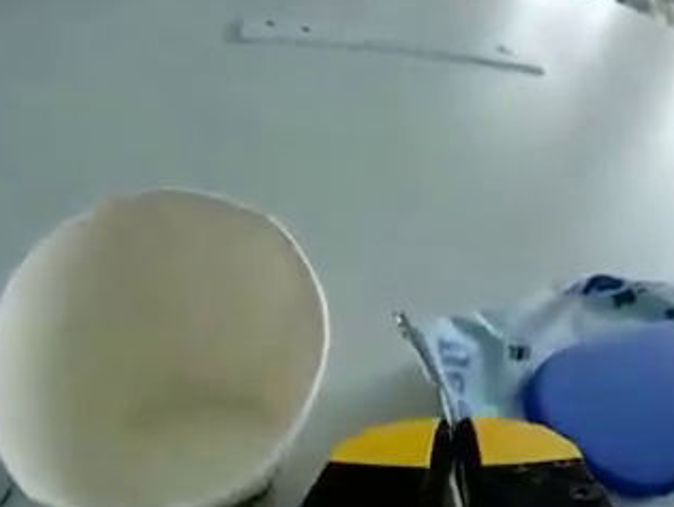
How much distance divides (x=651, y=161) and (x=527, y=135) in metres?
0.122

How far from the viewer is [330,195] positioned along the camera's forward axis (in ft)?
0.734

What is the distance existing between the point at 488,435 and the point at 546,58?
45.1 cm

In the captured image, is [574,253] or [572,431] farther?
[574,253]

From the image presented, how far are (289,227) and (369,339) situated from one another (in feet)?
0.213

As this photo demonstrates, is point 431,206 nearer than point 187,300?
No

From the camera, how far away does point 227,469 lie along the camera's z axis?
0.126 meters

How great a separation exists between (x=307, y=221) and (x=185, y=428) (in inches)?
4.41

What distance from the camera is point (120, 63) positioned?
29.6 centimetres

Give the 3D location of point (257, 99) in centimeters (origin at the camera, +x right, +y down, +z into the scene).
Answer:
(-5.4, -9.7, 27.8)

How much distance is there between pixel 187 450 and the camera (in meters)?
0.126

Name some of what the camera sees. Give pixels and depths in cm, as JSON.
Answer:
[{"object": "paper cup", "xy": [152, 351], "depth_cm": 11.2}, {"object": "white table", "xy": [420, 127], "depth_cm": 27.8}, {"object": "long strip", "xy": [388, 45], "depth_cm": 36.4}]

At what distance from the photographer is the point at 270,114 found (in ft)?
0.876

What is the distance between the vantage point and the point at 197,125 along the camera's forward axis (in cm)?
25.2

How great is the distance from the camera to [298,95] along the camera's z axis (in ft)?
0.938

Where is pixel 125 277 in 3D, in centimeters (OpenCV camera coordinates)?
(-5.0, 0.6, 9.9)

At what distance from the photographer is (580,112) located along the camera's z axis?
1.104 ft

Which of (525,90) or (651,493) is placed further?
(525,90)
